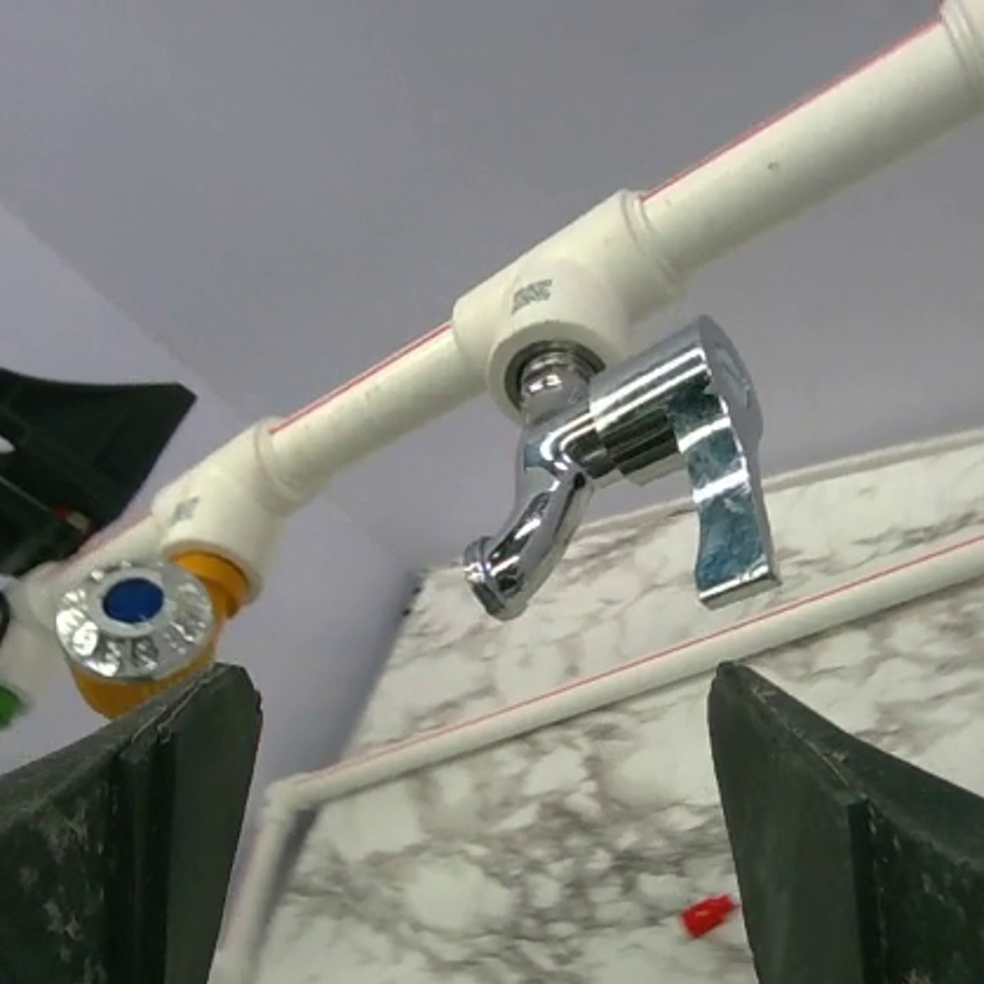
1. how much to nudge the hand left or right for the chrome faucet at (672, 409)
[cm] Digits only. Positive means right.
+3.8
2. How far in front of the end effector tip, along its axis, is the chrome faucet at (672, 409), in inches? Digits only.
2.5
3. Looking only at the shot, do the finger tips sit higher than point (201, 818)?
yes
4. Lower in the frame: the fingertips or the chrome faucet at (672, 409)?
the fingertips
